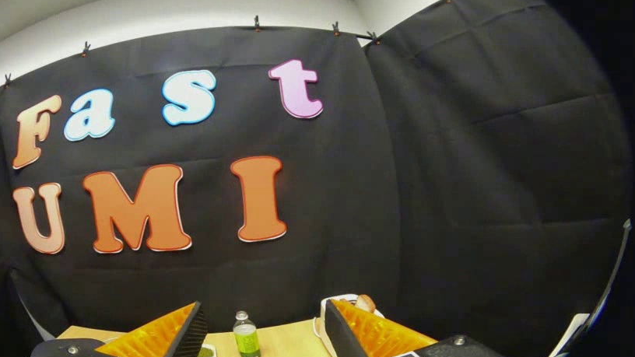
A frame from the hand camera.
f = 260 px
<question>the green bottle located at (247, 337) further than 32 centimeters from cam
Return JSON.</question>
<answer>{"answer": true}</answer>
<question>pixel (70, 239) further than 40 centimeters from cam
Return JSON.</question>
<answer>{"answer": true}</answer>
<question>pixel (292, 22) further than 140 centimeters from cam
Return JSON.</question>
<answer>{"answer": false}</answer>
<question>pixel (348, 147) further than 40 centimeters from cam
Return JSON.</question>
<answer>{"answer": true}</answer>
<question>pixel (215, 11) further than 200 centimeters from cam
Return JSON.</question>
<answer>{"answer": false}</answer>
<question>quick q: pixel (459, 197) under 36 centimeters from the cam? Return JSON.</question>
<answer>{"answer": false}</answer>
